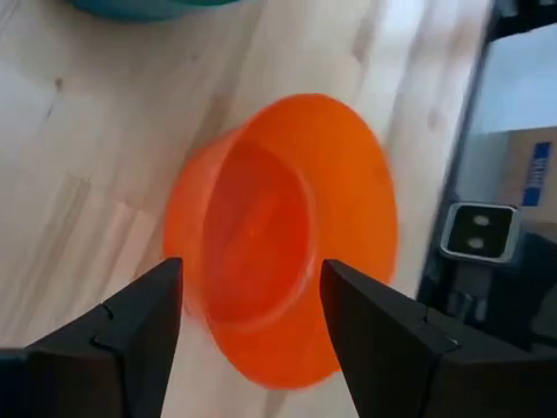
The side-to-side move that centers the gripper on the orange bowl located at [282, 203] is 0.02m to the right.
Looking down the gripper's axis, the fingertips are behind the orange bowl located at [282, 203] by 0.10m.
